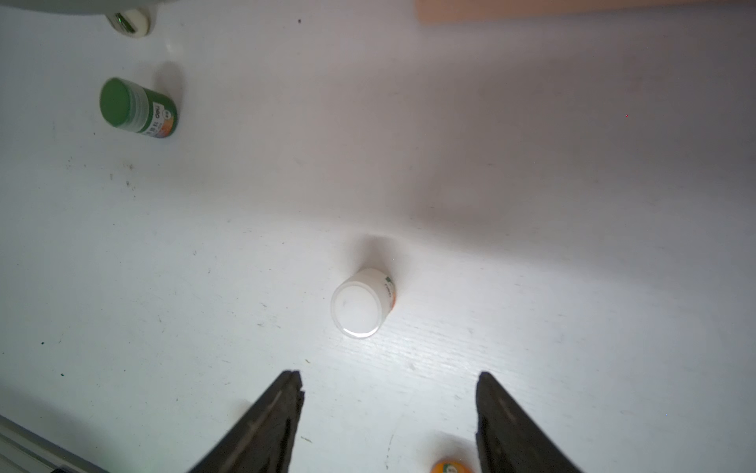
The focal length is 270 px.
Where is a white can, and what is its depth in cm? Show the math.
Pixel: (363, 299)
Edges: (342, 331), (381, 272)
Span in the image = sqrt((381 - 342)**2 + (331 - 272)**2) = 71 px
True span ~ 4.2 cm
Depth = focal length * true span / span in the image = 270 * 4.2 / 71 = 16.0 cm
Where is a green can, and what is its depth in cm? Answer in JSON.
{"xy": [138, 109], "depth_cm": 19.4}
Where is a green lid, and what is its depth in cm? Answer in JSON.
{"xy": [114, 94], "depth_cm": 19.0}
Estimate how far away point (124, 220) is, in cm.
24.6
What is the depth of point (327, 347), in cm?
20.1
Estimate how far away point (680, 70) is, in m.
0.134
